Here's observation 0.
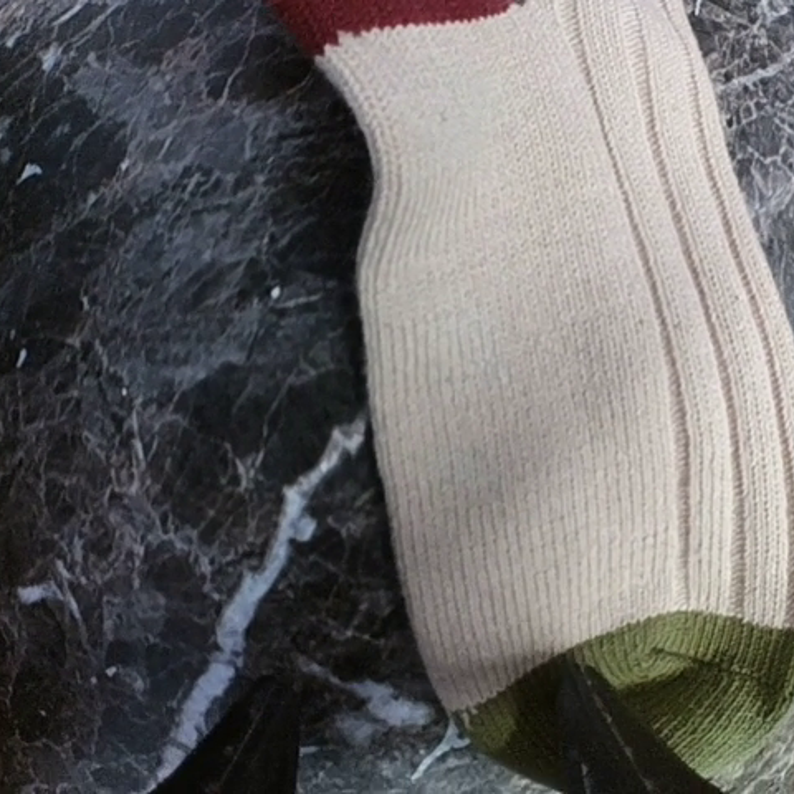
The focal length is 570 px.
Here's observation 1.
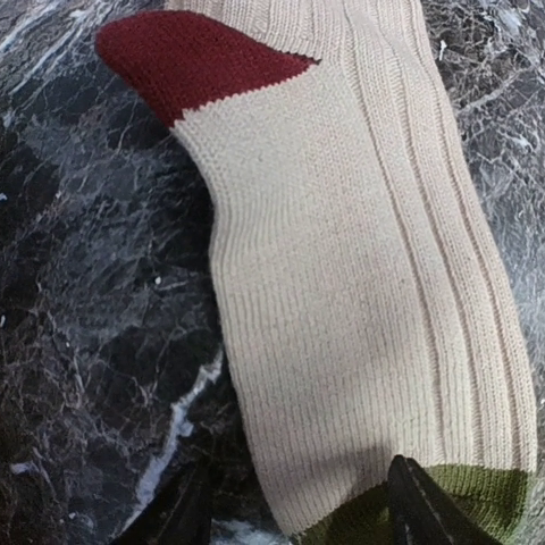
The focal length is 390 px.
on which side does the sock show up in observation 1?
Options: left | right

right

